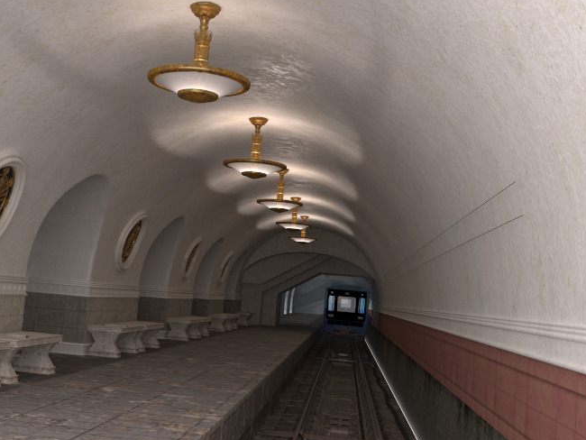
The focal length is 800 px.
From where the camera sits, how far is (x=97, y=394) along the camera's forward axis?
8.72 metres

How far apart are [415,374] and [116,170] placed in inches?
279

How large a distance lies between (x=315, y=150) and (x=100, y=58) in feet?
20.8

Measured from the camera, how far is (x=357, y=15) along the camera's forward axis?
6.73 meters

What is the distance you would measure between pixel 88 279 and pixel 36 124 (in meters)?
4.76

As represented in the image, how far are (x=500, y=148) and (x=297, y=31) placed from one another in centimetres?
289

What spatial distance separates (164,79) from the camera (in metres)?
7.56

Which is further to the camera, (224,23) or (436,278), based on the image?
(436,278)

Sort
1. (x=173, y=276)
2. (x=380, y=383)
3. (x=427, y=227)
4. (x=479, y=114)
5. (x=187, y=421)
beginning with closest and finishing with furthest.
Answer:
1. (x=479, y=114)
2. (x=187, y=421)
3. (x=427, y=227)
4. (x=173, y=276)
5. (x=380, y=383)

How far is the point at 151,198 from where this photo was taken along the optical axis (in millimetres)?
14828

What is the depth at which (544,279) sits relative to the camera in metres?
5.40

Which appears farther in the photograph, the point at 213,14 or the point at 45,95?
the point at 45,95

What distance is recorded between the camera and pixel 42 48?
7.72m

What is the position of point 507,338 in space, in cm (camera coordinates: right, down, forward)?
(171, 95, 656)

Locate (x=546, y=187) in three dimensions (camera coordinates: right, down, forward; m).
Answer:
(1.55, -0.20, 5.06)

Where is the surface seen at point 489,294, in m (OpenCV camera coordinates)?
(1.78, 0.68, 7.46)

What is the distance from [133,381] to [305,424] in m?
4.65

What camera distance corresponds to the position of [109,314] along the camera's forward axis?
14.5m

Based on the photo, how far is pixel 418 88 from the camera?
718 cm

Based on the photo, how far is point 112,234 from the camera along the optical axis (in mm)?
13865

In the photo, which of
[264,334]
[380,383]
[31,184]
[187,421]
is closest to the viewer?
[187,421]

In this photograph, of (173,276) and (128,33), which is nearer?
(128,33)

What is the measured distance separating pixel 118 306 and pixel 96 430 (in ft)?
28.3
